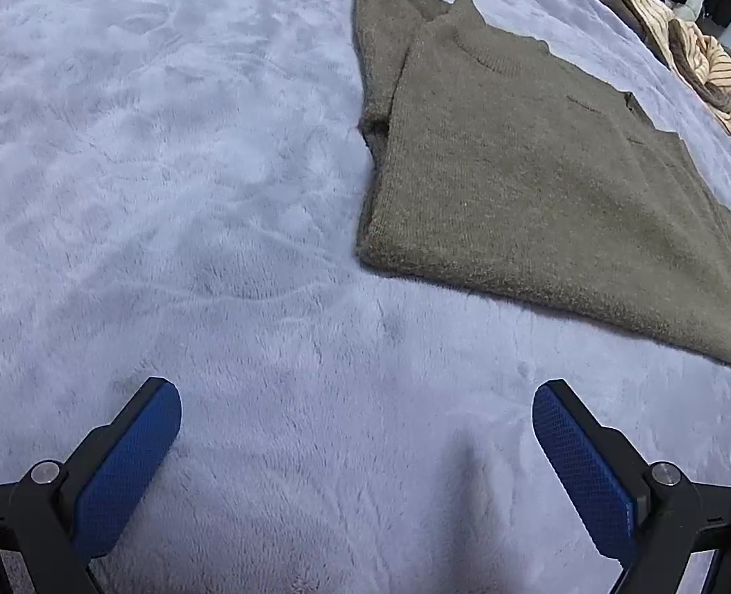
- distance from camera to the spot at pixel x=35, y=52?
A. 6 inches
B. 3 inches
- A
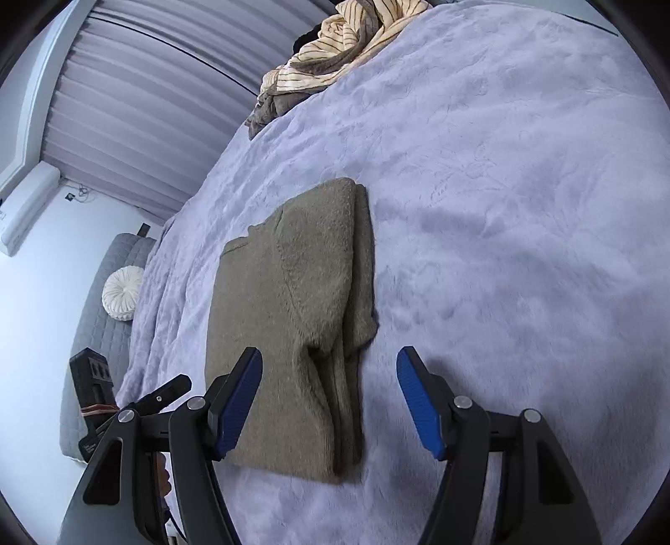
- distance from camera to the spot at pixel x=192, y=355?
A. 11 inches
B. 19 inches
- B
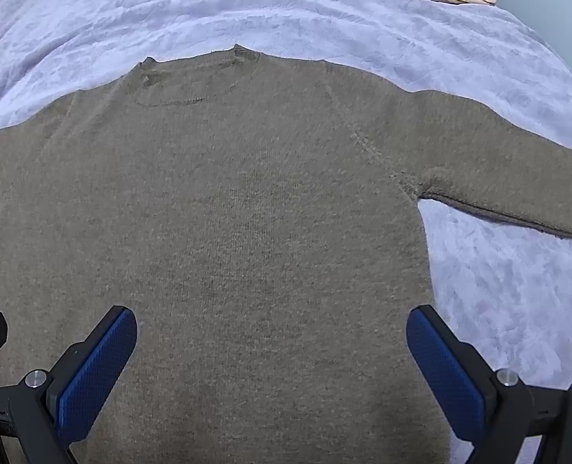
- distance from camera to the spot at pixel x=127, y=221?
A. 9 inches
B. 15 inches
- A
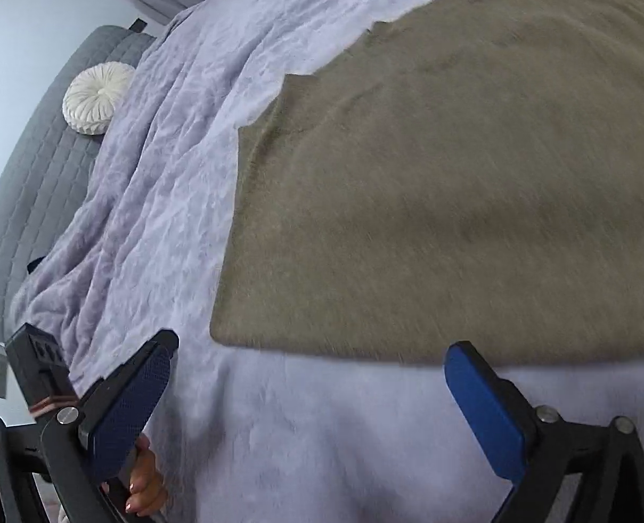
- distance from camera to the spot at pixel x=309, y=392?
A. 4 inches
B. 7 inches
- B
